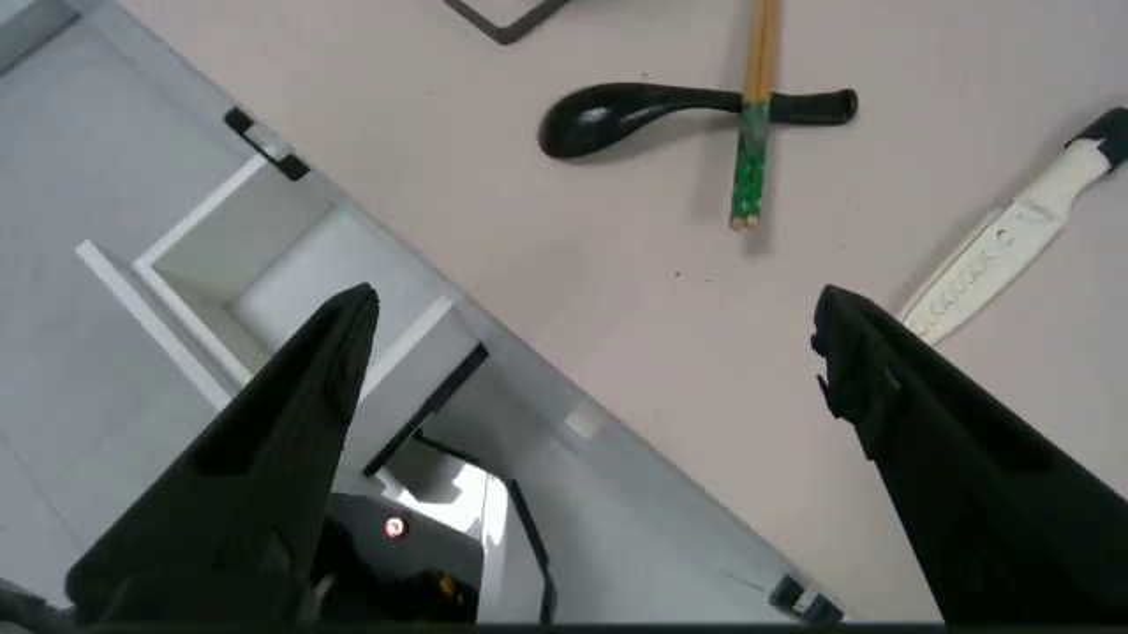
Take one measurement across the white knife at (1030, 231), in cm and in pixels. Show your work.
Physical size ~ 2.5 cm
Edge pixels: (1006, 207), (1045, 245)
Apparent size = sqrt((1045 - 1006)**2 + (245 - 207)**2) = 54 px
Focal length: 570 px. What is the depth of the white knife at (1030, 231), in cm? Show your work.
Depth = focal length * physical size / apparent size = 570 * 2.5 / 54 = 26.4 cm
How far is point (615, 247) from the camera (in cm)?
29.9
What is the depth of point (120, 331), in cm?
118.0
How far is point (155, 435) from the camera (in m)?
1.107
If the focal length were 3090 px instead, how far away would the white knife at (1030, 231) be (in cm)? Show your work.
Depth = focal length * physical size / apparent size = 3090 * 2.5 / 54 = 143.1 cm
